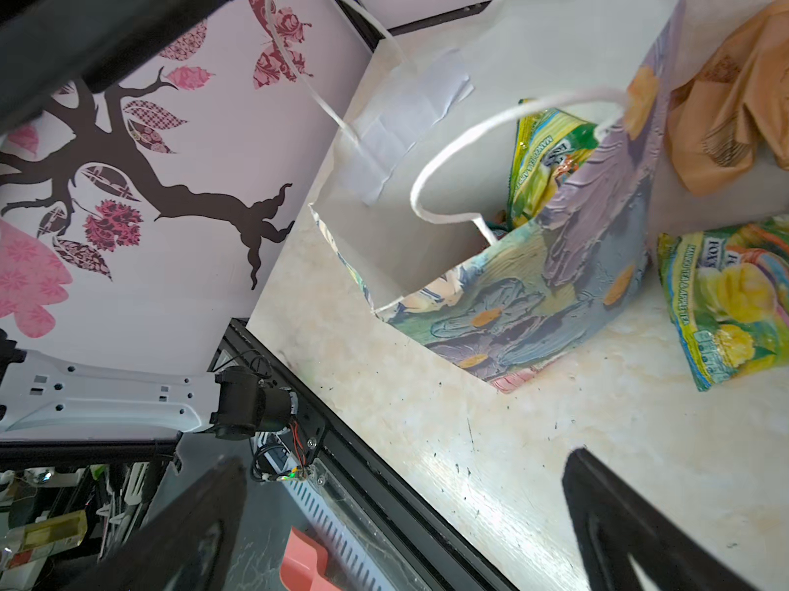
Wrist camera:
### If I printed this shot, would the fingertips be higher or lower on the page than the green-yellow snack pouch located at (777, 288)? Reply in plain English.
The fingertips are lower in the shot.

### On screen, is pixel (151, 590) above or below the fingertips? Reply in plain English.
In the image, pixel (151, 590) is below the fingertips.

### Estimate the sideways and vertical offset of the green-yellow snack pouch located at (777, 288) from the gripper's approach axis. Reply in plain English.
The sideways and vertical offset from the gripper's axis to the green-yellow snack pouch located at (777, 288) is 28.3 cm to the right and 2.9 cm down.

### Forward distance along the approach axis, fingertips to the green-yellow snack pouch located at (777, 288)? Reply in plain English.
The forward distance from the fingertips along the gripper's pointing direction to the green-yellow snack pouch located at (777, 288) is 15.5 cm.

